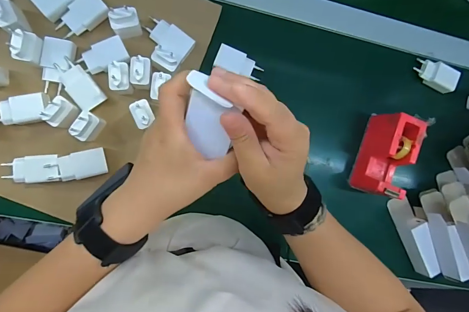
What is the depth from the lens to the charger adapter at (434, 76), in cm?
54.2
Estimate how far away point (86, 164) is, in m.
0.43
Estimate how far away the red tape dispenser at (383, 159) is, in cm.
49.3
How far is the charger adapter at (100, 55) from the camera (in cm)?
45.3
